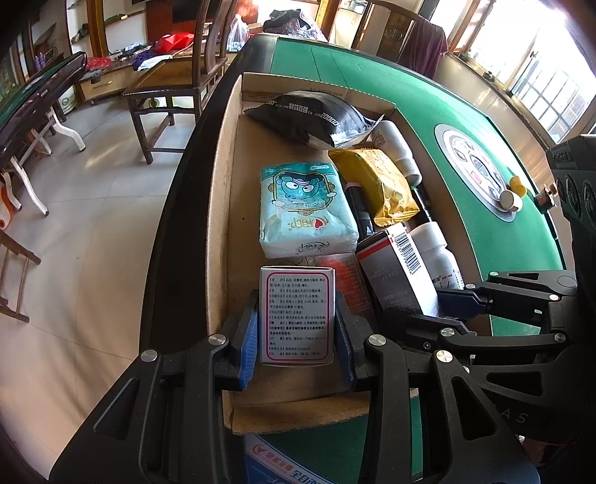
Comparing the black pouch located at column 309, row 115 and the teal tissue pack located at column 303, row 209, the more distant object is the black pouch.
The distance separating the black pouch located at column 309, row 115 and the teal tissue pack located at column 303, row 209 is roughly 8.8 centimetres.
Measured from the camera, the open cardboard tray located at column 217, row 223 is 12.9 centimetres away.
